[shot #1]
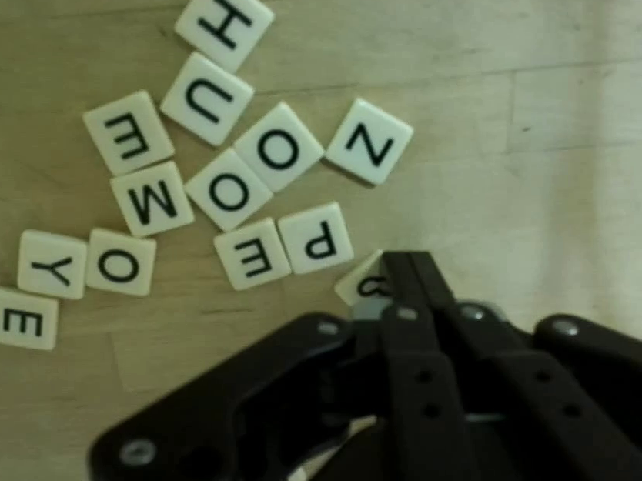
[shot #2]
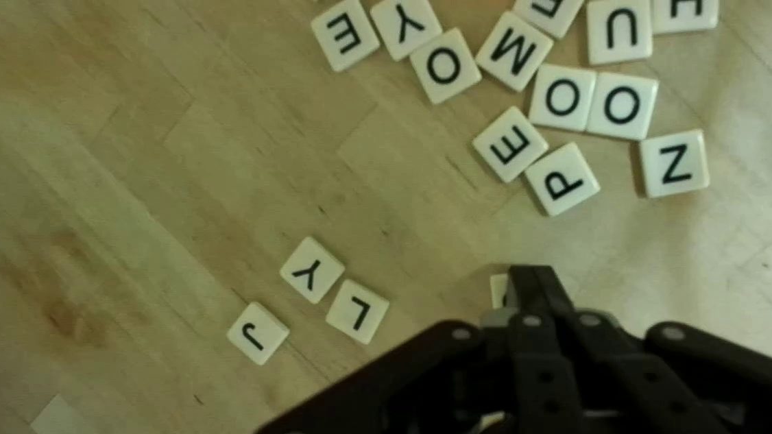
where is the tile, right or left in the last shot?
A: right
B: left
A
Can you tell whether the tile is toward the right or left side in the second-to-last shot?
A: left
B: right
A
